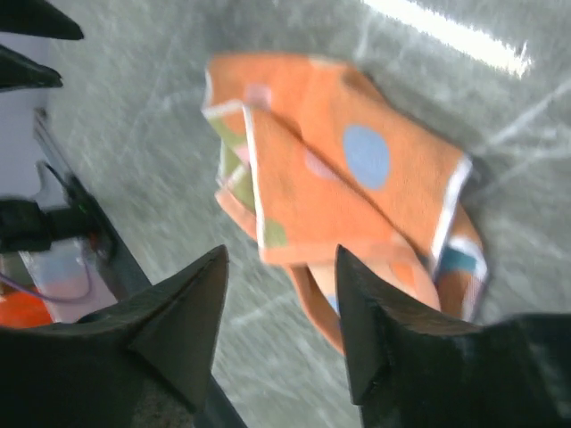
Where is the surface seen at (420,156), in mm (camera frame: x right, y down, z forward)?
(71, -31, 193)

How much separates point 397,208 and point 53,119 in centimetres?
71.8

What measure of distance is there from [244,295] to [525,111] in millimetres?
294

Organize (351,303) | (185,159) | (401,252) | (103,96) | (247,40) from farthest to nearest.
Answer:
(103,96)
(185,159)
(247,40)
(401,252)
(351,303)

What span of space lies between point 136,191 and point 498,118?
45.2cm

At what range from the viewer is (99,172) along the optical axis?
22.49 inches

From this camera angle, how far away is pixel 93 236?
0.610 meters

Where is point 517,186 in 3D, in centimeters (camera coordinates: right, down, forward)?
(12.4, -1.4, 19.2)

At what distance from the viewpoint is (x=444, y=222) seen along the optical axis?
7.79 inches

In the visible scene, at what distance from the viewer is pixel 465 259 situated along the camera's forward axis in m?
0.209

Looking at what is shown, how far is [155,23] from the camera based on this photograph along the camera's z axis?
388mm

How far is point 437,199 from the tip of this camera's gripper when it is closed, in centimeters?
10.0

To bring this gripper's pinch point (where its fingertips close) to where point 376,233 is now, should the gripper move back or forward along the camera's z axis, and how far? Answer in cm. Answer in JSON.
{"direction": "forward", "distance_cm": 7.8}

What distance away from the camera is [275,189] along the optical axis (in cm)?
26.5

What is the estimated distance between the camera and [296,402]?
1.142 ft

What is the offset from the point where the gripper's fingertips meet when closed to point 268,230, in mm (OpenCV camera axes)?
(-13, -4, 119)

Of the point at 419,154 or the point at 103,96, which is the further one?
the point at 103,96

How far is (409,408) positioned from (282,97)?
0.797ft

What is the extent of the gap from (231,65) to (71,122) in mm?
459

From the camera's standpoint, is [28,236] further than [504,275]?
Yes

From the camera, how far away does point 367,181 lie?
0.763 ft

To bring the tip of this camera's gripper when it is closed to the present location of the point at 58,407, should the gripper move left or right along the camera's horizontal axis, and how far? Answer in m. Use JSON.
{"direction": "left", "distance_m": 0.028}

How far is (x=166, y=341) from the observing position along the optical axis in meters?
0.080

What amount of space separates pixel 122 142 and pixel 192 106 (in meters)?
0.182

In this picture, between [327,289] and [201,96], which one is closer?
[327,289]

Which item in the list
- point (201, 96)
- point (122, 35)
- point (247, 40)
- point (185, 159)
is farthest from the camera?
point (122, 35)

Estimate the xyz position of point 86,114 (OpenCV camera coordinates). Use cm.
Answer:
(-33.2, -15.8, 56.1)
